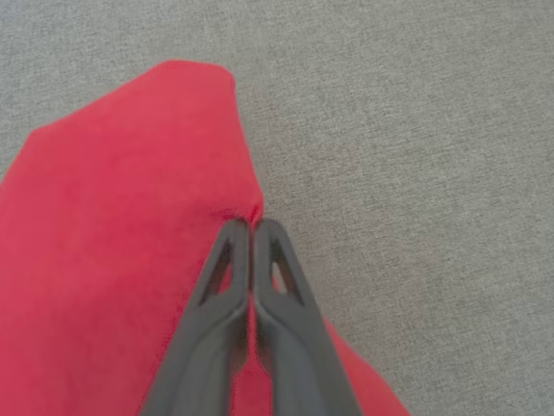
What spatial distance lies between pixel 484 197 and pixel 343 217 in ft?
0.225

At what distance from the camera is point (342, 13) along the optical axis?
261 mm

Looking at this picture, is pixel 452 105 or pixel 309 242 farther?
pixel 452 105

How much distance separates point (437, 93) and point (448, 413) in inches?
5.96

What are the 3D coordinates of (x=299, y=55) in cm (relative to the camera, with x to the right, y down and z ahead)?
(1.2, -8.2, 25.0)

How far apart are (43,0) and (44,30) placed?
0.079 feet

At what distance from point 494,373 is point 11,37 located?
30.0 centimetres

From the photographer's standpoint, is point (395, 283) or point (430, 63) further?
point (430, 63)

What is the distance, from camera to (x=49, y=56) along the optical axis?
0.826 ft

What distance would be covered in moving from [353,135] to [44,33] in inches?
7.18

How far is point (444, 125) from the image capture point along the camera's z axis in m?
0.238

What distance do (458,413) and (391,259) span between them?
0.068 m

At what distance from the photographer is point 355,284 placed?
21.3cm

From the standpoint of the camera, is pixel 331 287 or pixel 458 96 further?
pixel 458 96

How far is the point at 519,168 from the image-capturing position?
0.764 feet

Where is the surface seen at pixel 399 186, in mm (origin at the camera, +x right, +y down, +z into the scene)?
(58, -11, 227)

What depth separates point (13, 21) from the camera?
0.262m

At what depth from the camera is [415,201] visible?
22.5 centimetres

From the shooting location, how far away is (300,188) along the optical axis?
225 millimetres

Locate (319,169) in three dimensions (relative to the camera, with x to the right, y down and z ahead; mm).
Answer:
(20, -19, 228)

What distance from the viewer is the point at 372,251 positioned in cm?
21.7
